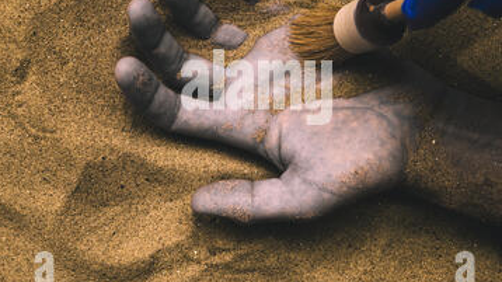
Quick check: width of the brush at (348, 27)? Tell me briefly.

It measures about 2.9 centimetres.

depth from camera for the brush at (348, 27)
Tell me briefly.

Somewhere near 39.2 centimetres.

